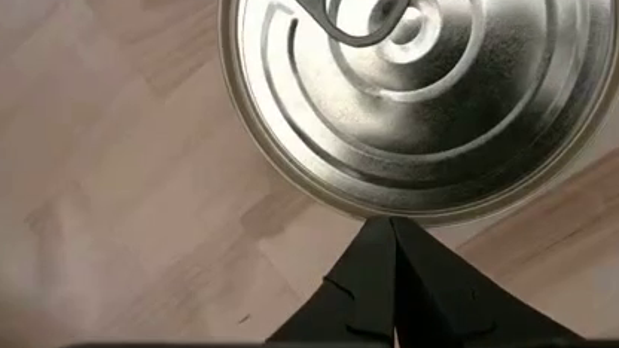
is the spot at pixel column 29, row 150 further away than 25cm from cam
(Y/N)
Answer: N.
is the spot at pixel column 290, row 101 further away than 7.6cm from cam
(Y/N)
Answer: Y.
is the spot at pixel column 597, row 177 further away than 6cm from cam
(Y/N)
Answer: Y.
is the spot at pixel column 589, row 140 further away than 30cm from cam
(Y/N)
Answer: N.
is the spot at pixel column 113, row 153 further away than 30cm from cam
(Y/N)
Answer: N.
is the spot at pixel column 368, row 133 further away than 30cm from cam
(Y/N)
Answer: N.
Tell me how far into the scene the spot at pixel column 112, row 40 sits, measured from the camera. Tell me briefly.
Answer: It's 17.0cm away.
